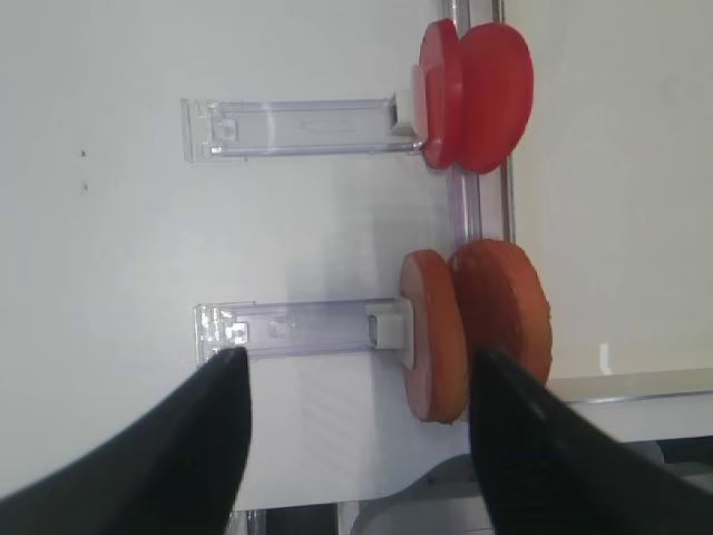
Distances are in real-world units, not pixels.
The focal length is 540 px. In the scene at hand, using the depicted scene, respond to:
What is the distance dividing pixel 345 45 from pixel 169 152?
0.132 m

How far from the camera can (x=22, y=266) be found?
335mm

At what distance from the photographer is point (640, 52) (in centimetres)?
37.6

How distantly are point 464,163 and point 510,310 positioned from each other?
0.313ft

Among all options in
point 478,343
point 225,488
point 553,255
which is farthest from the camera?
point 553,255

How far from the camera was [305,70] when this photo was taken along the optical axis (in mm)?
354

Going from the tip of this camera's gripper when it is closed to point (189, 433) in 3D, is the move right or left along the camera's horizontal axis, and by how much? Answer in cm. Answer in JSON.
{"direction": "left", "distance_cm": 2.7}

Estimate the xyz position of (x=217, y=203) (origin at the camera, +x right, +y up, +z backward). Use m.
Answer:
(-0.089, 0.025, -0.347)

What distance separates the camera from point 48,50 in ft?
1.110

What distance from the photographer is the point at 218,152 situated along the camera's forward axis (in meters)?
0.348

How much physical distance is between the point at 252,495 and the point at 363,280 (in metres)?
0.152

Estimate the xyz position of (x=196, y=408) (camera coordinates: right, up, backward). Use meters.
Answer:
(-0.026, -0.027, -0.089)

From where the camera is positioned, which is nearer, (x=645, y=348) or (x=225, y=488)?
(x=225, y=488)

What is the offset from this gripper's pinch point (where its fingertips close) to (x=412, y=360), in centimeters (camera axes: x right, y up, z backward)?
(2.9, -3.6, -17.4)

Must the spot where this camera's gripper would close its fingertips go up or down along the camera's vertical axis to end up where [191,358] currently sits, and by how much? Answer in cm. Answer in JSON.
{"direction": "down", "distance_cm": 4.5}

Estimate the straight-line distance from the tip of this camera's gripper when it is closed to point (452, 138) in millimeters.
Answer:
199

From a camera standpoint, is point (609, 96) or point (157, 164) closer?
point (157, 164)

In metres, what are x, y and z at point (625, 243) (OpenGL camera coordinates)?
(0.182, -0.001, -0.374)

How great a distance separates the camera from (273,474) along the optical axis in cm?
34.7

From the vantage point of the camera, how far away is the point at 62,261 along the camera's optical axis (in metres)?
0.337

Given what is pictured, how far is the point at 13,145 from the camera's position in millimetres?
335

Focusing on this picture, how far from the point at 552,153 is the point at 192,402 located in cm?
33.2

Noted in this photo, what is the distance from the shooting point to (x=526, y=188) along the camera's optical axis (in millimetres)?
368

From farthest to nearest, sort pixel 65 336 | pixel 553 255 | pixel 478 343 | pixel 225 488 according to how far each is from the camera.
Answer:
pixel 553 255 → pixel 65 336 → pixel 478 343 → pixel 225 488

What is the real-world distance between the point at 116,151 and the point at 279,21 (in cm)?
13.1

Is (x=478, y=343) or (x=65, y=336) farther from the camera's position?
(x=65, y=336)

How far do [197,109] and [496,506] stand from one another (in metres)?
0.306
